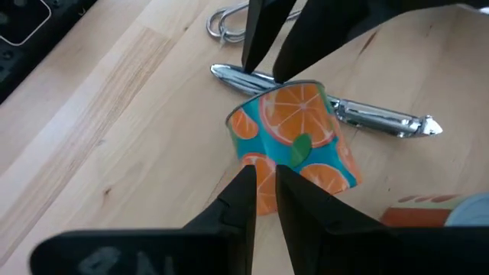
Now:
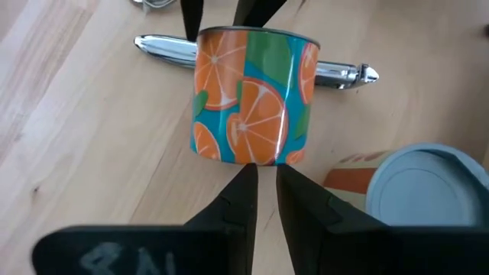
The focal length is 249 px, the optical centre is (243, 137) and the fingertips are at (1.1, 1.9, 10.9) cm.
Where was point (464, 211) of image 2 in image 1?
out of view
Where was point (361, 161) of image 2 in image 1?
[428, 202]
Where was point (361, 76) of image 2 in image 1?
[423, 127]
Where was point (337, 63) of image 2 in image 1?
[398, 112]
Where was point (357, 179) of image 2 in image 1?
[426, 219]
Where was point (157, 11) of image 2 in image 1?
[231, 44]
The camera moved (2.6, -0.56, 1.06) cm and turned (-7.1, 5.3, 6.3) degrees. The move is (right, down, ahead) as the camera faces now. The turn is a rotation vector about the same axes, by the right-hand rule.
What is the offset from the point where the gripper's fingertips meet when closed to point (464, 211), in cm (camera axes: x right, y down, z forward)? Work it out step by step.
Same point in image 1: out of view, so can't triangulate
Depth ≈ 11.9 cm
Right of the camera ≈ 10.7 cm
Down from the camera ≈ 3.6 cm
Offset = (right, down, depth) − fingertips = (10.7, 3.6, 11.9) − (1.1, 1.9, 10.9) = (9.6, 1.7, 1.0) cm
Would the fingertips close on that exact spot? no
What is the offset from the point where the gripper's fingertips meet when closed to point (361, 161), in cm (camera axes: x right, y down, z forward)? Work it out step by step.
Same point in image 1: (428, 202)
Lens distortion: small
With the camera's turn undone = (428, 202) rotated by (7.1, -5.3, -6.3) degrees = (395, 149)
Disparity in x = 395 − 361 = 34 px
Pixels from centre = 395 − 243 = 152 px
Depth = (focal length × move right − pixels from centre × move ahead) ÷ disparity = (249 × 2.6 − 152 × 1.06) ÷ 34 = (647.4 − 161.12) ÷ 34 = 486.28 ÷ 34 = 14.3 cm
Right of the camera = (x − centre x) × depth ÷ focal length = (361 − 243) × 14.3 ÷ 249 = 6.8 cm
Down from the camera = (y − centre y) × depth ÷ focal length = (161 − 137) × 14.3 ÷ 249 = 1.4 cm
Offset = (right, down, depth) − fingertips = (6.8, 1.4, 14.3) − (1.1, 1.9, 10.9) = (5.7, -0.5, 3.4) cm
Would the fingertips close on that exact spot? no
